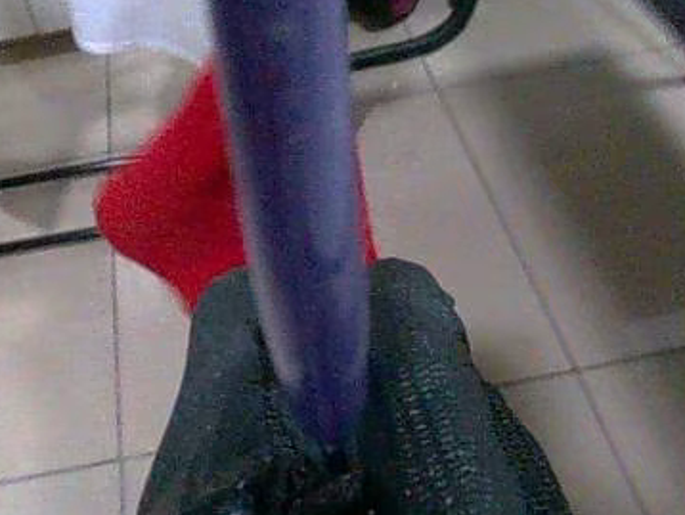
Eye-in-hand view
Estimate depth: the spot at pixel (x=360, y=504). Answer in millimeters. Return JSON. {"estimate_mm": 62}
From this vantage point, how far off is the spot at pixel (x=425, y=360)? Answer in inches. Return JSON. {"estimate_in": 2.7}
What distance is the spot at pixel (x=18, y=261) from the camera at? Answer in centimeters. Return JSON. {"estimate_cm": 104.1}
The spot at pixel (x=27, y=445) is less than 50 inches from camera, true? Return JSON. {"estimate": true}
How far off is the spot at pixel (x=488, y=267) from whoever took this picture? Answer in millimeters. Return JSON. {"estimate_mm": 1001}
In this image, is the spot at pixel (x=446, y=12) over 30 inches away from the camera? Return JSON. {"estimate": true}
